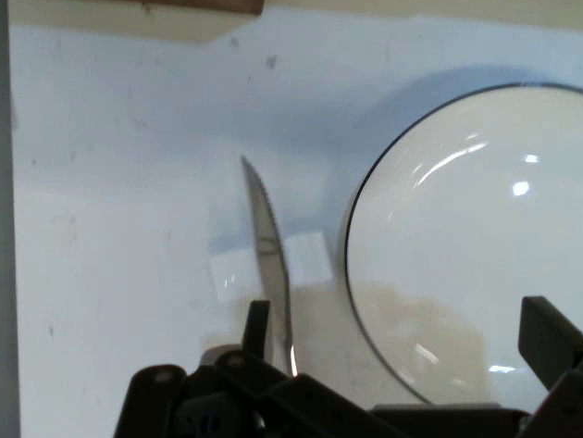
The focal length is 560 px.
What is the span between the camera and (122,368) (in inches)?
14.40

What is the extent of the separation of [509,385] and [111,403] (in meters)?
0.246

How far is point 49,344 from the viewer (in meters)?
0.376

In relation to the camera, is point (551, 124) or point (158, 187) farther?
point (158, 187)

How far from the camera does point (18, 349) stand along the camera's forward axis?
15.05 inches

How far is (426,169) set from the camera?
32.6 cm

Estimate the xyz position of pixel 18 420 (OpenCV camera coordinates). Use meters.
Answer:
(-0.185, 0.137, 0.382)

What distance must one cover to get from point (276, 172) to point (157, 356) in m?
0.140

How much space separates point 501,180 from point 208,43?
19.8 centimetres

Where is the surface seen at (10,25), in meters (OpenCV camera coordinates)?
(-0.191, -0.132, 0.384)

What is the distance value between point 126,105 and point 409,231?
199mm

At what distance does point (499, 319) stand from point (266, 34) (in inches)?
8.69

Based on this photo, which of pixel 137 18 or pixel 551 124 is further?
pixel 137 18

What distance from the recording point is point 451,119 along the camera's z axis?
320mm

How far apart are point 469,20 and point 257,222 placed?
0.173 metres

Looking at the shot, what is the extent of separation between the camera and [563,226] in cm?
31.6

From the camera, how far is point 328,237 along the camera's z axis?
1.118 feet

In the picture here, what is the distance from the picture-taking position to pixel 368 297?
1.082 ft

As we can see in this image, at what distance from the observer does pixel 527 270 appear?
1.049 ft

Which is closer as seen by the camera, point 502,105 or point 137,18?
point 502,105

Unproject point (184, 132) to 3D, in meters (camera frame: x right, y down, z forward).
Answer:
(-0.069, -0.055, 0.360)
